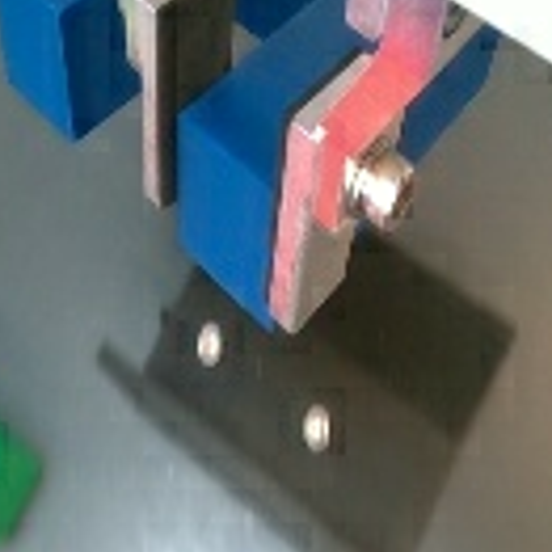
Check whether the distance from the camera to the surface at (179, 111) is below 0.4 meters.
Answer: Yes
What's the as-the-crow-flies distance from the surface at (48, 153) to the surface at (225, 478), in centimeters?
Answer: Approximately 14.7 centimeters.
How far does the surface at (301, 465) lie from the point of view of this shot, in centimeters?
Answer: That's 25.7 centimeters.
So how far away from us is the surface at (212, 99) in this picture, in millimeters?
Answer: Maybe 148 millimeters.
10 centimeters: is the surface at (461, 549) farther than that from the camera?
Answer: Yes
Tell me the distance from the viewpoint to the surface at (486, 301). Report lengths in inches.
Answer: 10.9 inches, roughly.
